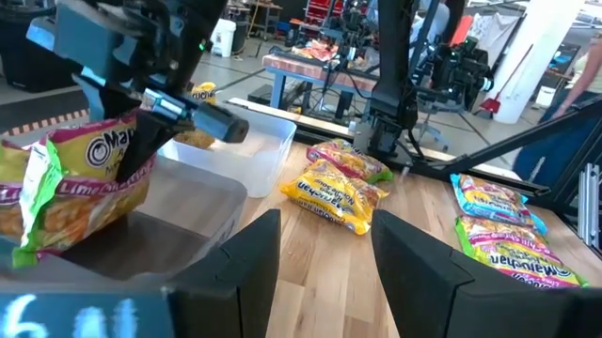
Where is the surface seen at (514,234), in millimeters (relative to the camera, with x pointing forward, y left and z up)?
(433, -303, -90)

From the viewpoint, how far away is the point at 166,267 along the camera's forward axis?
0.304 metres

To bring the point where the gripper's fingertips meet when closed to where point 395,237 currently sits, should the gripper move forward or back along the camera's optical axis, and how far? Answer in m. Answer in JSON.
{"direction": "back", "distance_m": 0.024}

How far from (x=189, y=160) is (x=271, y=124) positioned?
0.597 feet

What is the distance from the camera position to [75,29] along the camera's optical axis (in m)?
0.189

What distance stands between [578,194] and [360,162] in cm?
43.2

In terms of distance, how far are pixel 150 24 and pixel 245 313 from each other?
0.753 feet

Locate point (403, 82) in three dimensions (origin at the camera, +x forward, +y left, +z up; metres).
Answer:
(0.537, -0.177, 0.158)

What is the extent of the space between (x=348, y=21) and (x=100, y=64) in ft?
5.498

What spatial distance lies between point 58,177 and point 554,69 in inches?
254.94

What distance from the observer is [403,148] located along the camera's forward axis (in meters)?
0.634

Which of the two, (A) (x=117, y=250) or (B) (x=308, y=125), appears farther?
(B) (x=308, y=125)

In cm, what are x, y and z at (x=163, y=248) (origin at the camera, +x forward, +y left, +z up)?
(32.5, 15.0, -8.3)

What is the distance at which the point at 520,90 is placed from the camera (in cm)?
479.6

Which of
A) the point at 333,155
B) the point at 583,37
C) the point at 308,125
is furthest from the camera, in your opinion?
the point at 583,37

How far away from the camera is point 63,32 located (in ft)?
0.629

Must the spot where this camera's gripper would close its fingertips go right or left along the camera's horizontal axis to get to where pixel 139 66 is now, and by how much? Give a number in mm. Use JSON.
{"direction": "left", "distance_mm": 122}

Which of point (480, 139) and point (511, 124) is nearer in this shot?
point (480, 139)

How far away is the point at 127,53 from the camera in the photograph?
0.191 meters

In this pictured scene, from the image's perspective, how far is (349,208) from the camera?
1.384ft

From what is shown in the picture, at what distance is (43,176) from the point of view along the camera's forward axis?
208 millimetres

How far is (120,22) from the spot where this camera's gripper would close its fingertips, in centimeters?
19.6

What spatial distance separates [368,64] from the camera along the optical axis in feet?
5.981

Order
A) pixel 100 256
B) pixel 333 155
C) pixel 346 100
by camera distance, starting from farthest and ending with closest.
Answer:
pixel 346 100
pixel 333 155
pixel 100 256

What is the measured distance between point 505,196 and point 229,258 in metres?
0.608

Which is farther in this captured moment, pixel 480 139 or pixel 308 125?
pixel 480 139

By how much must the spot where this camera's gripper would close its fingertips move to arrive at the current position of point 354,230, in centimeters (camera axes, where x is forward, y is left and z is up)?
(30.3, -5.9, -6.1)
